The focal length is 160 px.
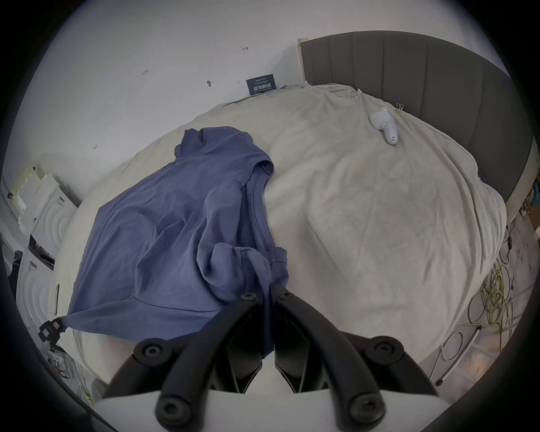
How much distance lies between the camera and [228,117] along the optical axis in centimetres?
52.6

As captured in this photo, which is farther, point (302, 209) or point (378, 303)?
point (302, 209)

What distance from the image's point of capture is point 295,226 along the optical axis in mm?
201

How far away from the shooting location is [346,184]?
220mm

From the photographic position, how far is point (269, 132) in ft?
1.147

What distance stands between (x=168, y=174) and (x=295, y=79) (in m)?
1.029

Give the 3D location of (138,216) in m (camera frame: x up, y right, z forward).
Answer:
(0.001, -0.281, 0.267)

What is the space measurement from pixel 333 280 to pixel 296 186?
14.3cm

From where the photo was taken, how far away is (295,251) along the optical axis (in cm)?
18.2

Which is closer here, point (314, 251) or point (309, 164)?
point (314, 251)

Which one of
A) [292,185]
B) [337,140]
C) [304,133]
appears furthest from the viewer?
[304,133]

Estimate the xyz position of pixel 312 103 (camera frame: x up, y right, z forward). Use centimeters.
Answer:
(36.0, 13.4, 41.9)

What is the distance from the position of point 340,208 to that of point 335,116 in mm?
298

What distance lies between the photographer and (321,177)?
23.7cm

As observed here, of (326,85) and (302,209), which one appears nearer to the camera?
(302,209)

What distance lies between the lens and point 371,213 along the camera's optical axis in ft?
0.612

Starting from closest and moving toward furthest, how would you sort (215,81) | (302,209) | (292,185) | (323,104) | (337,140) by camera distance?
(302,209), (292,185), (337,140), (323,104), (215,81)

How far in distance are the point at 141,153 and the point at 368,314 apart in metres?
1.080

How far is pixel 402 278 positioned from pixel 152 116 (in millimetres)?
1276

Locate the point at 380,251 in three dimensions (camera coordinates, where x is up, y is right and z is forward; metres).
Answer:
(-0.041, 0.131, 0.157)

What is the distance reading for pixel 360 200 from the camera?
0.201 m

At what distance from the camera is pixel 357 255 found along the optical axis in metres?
0.162

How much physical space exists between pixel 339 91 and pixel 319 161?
45.4 cm
